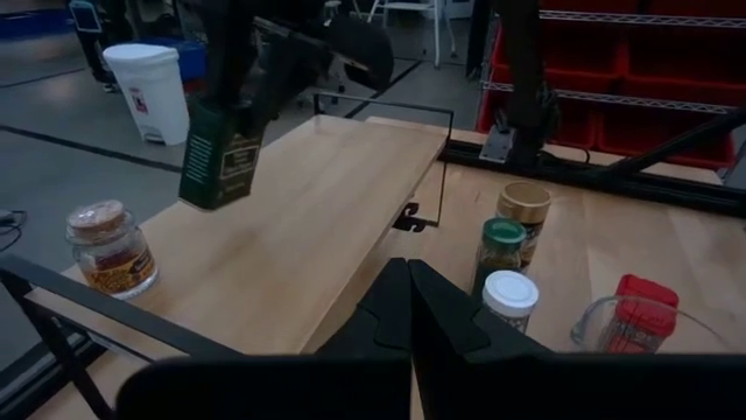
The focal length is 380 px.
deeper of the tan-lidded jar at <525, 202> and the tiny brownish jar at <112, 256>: tan-lidded jar
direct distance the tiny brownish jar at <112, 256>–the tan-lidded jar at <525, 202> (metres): 0.398
